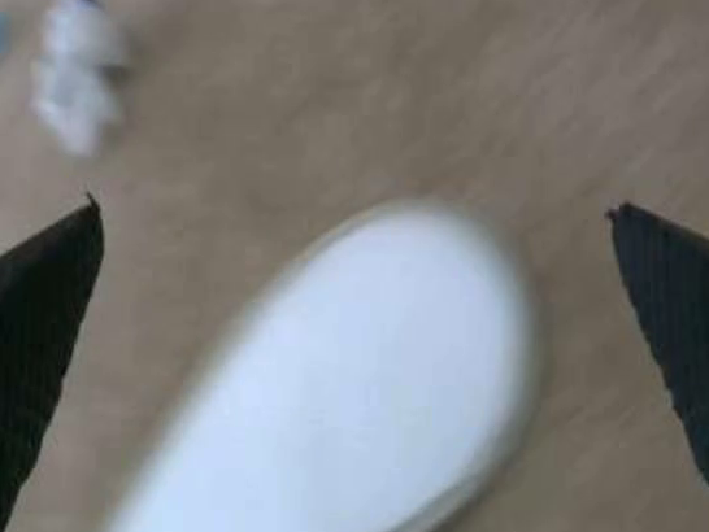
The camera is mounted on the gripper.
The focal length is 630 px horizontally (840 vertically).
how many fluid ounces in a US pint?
A US pint is 16 US fluid ounces.
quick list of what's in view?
big white rounded object, small crumpled-looking white item, bit of blue at the edge, two dark gripper fingers, brownish surface
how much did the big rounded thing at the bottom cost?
can't tell from a photo
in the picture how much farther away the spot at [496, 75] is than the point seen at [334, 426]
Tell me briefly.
Approximately 53mm.
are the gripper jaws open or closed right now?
The jaws are open, with a wide gap between them.
